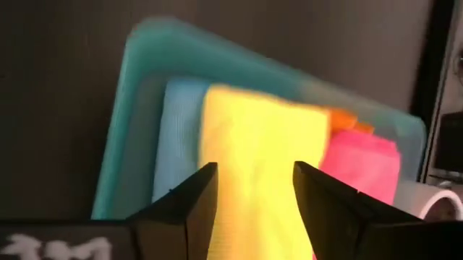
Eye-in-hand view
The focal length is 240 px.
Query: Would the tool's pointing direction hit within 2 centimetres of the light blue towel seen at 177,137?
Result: nope
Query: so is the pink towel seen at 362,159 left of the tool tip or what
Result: nope
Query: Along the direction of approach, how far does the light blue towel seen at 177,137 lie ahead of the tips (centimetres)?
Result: 3.6 centimetres
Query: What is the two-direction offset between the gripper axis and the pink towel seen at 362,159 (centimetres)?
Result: right by 8.7 centimetres / down by 2.6 centimetres
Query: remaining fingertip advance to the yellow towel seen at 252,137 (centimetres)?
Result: 3.0 centimetres
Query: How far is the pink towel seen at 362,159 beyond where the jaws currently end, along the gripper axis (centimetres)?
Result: 6.2 centimetres
